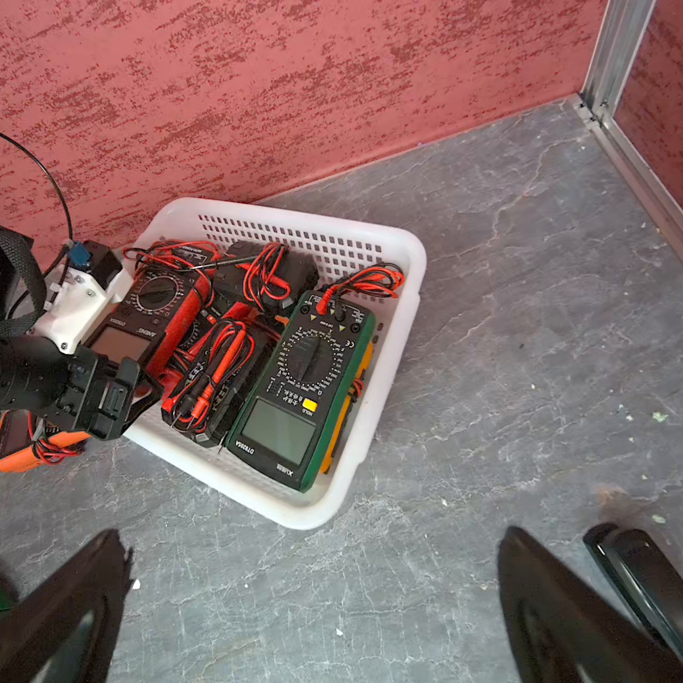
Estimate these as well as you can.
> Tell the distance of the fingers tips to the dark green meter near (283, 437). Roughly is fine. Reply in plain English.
Straight-line range from the fingertips to the dark green meter: 25 centimetres.
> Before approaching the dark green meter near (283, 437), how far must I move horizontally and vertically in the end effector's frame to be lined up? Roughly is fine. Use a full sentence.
To center the dark green meter near (283, 437) on the tool axis, the gripper moves 2 centimetres to the left and 14 centimetres down.
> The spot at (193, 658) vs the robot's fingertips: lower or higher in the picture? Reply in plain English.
In the picture, the spot at (193, 658) appears lower than the robot's fingertips.
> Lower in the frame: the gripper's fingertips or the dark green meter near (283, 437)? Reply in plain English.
In the frame, the gripper's fingertips appear lower than the dark green meter near (283, 437).
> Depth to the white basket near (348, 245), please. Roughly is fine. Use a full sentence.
Looking through the camera, the white basket is about 40 centimetres away.
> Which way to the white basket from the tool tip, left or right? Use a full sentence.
The lateral correction needed for the white basket is to the right.
